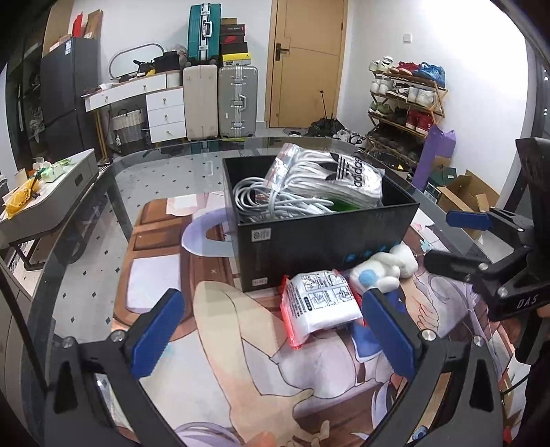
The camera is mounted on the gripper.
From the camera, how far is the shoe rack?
Somewhere near 3.7 feet.
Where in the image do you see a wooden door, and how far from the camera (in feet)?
(x=306, y=62), 6.1 feet
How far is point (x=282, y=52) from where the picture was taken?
5.7 feet from the camera.
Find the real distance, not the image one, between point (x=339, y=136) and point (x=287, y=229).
That's roughly 7.0 feet.
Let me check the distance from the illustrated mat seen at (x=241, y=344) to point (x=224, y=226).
Close to 0.5 feet.
